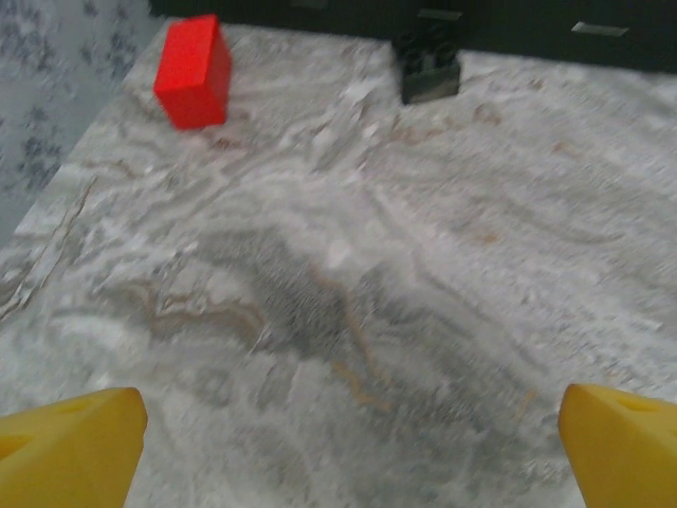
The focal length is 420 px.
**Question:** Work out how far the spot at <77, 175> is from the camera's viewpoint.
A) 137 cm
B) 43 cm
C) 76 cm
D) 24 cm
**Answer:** D

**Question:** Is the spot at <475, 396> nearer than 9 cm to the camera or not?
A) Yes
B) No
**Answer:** B

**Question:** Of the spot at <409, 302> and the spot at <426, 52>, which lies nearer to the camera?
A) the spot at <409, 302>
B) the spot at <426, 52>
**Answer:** A

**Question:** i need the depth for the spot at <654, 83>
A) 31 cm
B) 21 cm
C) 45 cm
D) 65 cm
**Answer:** B

